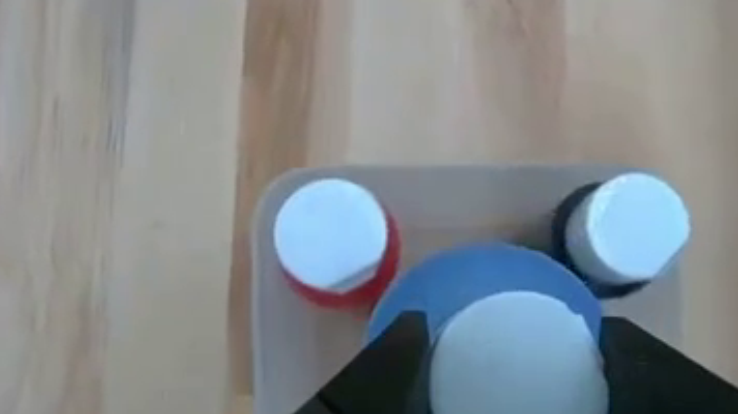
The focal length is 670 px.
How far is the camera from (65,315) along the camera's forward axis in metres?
0.264

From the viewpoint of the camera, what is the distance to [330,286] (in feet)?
0.591

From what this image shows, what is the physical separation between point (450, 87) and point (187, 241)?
120 mm

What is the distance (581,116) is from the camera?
27.2 cm

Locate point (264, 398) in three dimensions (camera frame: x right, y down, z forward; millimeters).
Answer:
(-38, 72, 256)

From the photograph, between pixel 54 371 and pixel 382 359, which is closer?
pixel 382 359

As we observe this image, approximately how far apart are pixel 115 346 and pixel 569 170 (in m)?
0.188

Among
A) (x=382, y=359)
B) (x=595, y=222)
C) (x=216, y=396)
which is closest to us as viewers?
(x=382, y=359)

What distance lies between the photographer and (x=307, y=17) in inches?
11.15

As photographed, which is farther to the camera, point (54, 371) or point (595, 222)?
point (54, 371)

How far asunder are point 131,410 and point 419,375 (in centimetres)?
20.2

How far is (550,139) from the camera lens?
0.270 metres

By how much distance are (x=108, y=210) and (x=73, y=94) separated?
0.049 metres

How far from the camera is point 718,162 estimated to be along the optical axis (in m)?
0.266

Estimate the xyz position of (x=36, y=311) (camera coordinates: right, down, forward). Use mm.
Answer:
(-123, 39, 264)

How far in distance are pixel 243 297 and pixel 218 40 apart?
0.342 ft

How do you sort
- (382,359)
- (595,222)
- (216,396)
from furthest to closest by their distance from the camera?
(216,396)
(595,222)
(382,359)

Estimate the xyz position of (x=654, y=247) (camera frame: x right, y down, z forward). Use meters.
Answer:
(0.082, 0.012, 0.185)

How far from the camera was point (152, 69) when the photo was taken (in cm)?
28.1

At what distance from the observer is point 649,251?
185 millimetres

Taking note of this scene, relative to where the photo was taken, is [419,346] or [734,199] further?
[734,199]

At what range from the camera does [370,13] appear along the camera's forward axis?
283mm
